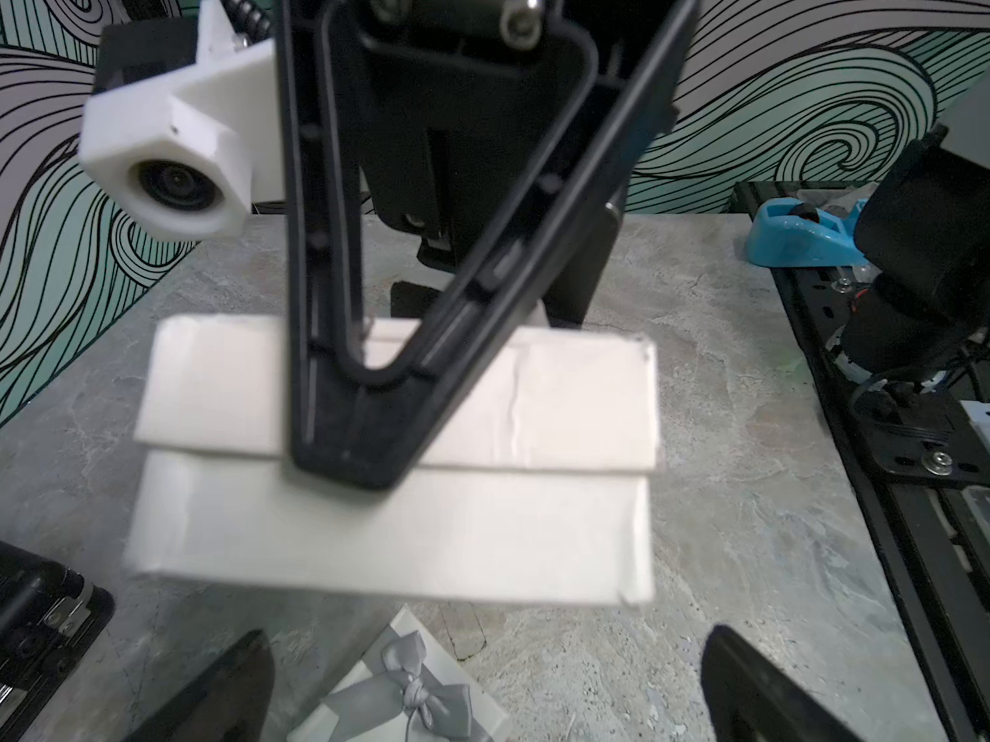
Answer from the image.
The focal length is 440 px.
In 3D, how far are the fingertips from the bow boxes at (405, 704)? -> 0.141 m
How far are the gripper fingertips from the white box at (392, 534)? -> 0.051 m
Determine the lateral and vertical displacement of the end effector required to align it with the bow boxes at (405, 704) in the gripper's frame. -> left: 0.038 m, then down: 0.124 m
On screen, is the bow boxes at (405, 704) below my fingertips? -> yes
